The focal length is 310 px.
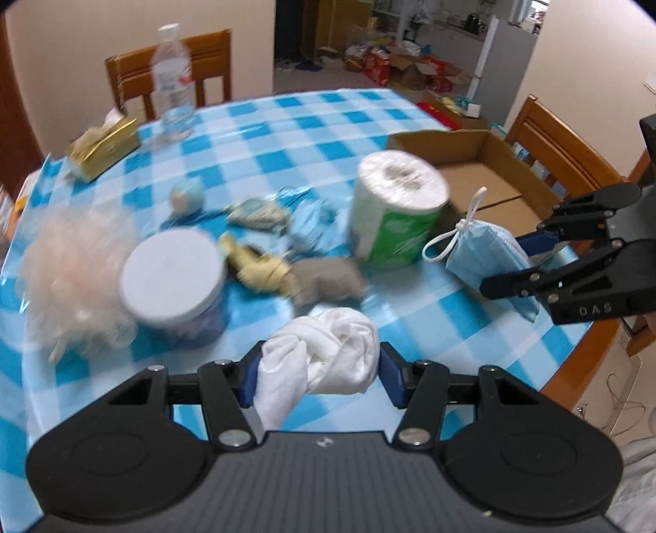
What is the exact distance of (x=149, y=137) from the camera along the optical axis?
49.0 centimetres

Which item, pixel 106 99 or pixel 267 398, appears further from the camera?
pixel 106 99

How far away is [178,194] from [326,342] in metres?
0.305

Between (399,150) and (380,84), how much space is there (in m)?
3.078

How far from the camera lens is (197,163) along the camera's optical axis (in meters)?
0.446

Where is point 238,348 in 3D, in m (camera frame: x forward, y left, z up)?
(0.284, 0.084, -0.071)

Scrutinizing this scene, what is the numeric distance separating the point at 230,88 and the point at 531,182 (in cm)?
87.7

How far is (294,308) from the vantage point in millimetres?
316

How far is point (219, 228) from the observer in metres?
0.370

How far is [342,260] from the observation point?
0.337 m

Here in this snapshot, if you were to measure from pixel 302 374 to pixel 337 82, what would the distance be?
3.247m

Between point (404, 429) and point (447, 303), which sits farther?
point (447, 303)

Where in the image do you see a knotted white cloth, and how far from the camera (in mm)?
(324, 353), 133 mm

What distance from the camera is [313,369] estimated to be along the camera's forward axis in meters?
0.130

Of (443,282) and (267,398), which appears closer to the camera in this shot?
(267,398)

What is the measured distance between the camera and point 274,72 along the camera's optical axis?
273.0cm

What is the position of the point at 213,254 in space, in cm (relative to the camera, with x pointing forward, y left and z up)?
(25.9, 9.8, 1.8)

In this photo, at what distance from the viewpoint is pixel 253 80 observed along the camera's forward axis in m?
1.839
